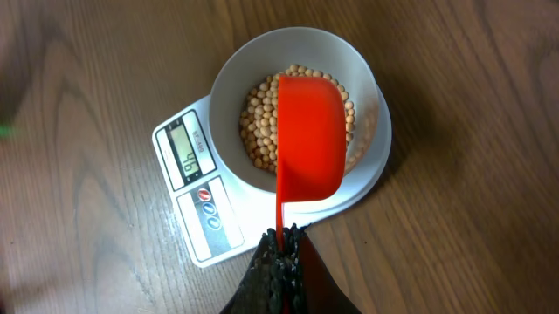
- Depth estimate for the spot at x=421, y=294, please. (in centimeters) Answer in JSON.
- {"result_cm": 23.3}
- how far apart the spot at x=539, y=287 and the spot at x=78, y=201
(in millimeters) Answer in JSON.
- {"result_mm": 450}
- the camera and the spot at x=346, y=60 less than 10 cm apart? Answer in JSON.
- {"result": false}
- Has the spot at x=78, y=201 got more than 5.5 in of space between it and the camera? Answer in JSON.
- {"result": true}
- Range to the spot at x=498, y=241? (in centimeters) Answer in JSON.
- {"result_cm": 22.5}
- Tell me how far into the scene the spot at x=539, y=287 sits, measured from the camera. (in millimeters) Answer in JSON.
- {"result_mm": 215}
